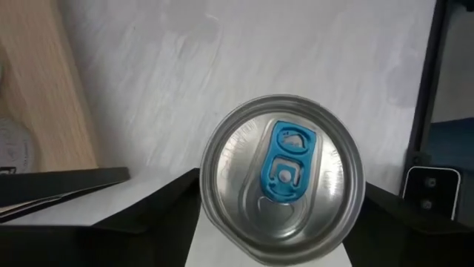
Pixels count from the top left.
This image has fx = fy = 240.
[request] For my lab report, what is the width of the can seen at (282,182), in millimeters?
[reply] 51 millimeters, roughly.
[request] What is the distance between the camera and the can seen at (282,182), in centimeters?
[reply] 7.5 centimeters.
